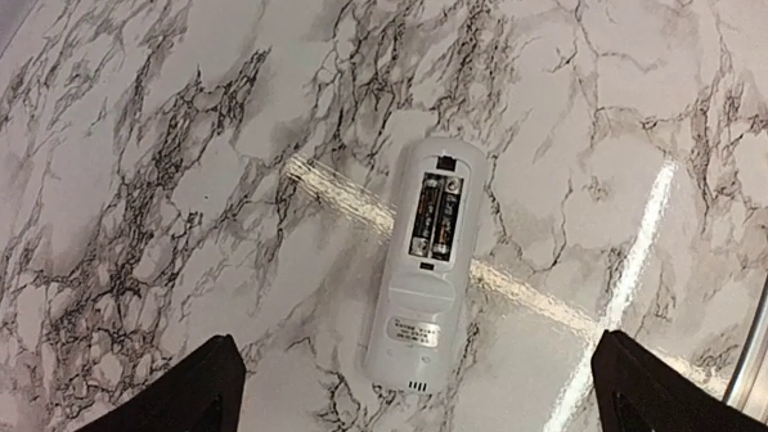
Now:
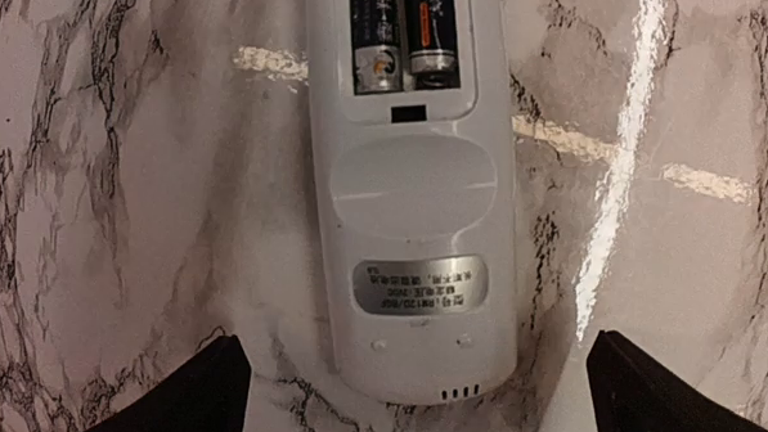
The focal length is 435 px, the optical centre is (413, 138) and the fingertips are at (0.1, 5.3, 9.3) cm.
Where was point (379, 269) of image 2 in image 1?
[400, 320]
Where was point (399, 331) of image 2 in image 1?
[400, 347]
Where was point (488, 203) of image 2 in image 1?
[449, 306]
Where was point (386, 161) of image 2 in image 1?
[414, 281]
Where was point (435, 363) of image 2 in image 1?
[410, 366]
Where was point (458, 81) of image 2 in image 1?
[448, 258]
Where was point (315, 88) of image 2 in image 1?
[393, 245]
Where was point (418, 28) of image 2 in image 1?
[439, 235]
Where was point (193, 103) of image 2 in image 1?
[330, 233]
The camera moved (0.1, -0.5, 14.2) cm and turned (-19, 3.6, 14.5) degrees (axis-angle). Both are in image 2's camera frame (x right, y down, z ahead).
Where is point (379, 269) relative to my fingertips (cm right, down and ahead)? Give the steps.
Match in image 1: (400, 320)
Lens distortion: too large to triangulate
Depth: about 8.5 cm
Right of the camera = (x - centre x) * depth / focal length = (379 - 413) * 8.5 / 435 = -0.7 cm
Down from the camera = (y - centre y) * depth / focal length = (269 - 138) * 8.5 / 435 = 2.6 cm
From the fingertips = (right, down, depth) - fingertips = (-0.7, 2.6, 8.5) - (0.1, 5.3, 9.3) = (-0.8, -2.7, -0.8) cm
Between the fingers? no
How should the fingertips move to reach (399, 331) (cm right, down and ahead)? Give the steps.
Match in image 1: (400, 347)
Lens distortion: too large to triangulate
Depth: about 8.5 cm
Right of the camera: about -0.3 cm
Down from the camera: about 4.0 cm
From the fingertips = (right, down, depth) - fingertips = (-0.3, 4.0, 8.5) - (0.1, 5.3, 9.3) = (-0.4, -1.3, -0.8) cm
Between the fingers? maybe
